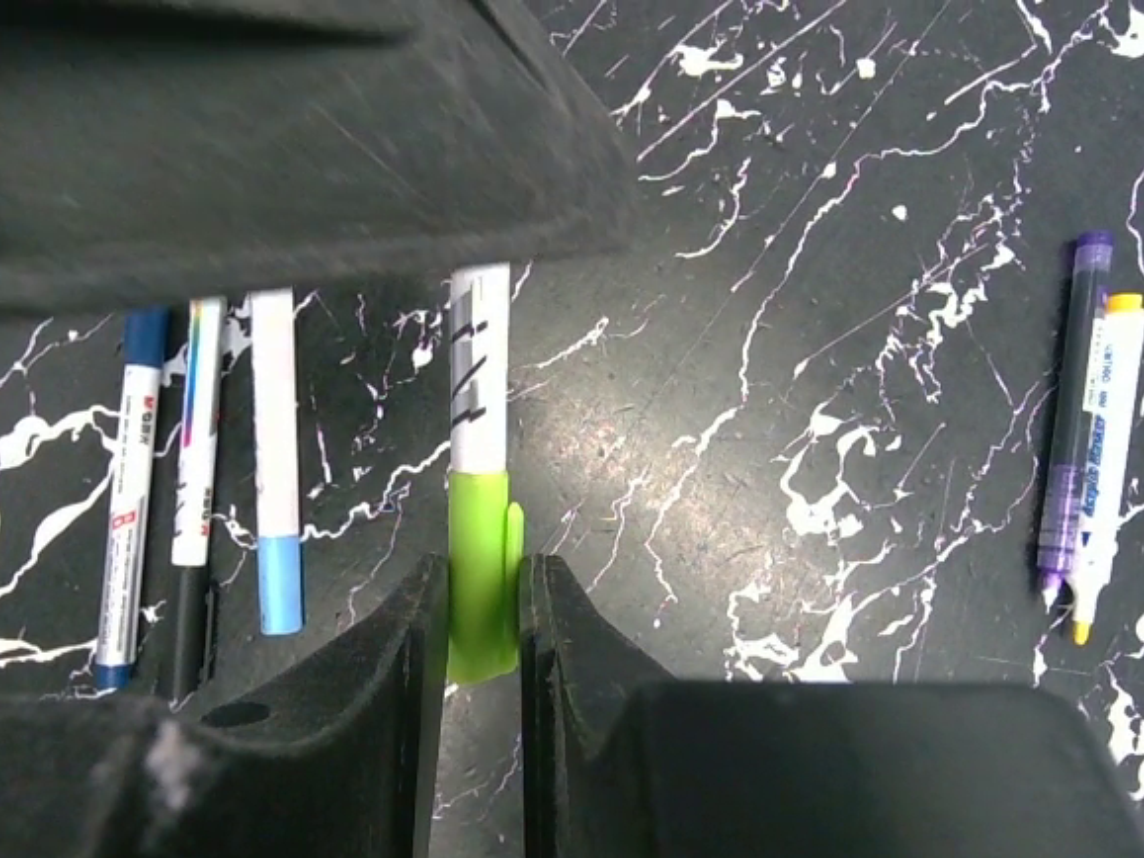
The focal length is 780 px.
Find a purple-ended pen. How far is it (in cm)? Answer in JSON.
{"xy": [1069, 445], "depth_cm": 24.4}
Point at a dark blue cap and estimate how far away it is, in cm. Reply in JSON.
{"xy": [147, 325], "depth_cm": 23.9}
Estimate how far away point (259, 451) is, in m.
0.24
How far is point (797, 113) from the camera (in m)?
0.25
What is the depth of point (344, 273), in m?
0.08
